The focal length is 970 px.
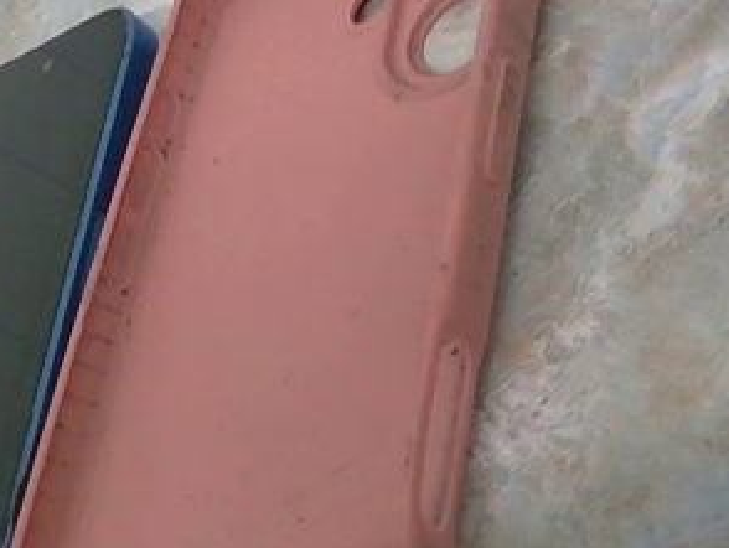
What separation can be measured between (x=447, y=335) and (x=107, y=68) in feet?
0.339

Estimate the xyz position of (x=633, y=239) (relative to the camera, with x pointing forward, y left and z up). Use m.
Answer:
(0.115, -0.031, 0.004)

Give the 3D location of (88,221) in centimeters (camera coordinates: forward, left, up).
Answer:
(17.2, 4.9, 0.9)

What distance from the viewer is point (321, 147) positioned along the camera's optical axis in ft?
0.507

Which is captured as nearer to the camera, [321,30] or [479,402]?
[479,402]

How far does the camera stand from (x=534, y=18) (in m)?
0.138

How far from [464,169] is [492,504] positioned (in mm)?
42

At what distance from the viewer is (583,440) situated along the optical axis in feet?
0.350

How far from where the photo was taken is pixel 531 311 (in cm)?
11.9

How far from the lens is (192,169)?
0.556 feet

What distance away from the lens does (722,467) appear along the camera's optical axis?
9.6 centimetres

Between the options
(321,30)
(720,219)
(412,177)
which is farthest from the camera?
(321,30)

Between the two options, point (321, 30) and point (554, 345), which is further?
point (321, 30)

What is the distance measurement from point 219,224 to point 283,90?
0.025 metres

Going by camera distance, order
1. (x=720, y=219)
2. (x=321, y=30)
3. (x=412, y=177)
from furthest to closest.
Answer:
(x=321, y=30) > (x=412, y=177) > (x=720, y=219)

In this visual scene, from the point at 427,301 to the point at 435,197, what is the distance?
1.7cm

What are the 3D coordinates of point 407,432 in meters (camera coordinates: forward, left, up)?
(0.118, -0.005, -0.019)

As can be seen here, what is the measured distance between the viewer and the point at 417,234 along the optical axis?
0.438 feet

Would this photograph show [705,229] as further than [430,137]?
No

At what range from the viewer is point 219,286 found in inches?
6.02

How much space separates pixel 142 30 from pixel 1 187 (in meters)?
0.042

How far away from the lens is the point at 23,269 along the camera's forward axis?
178 millimetres
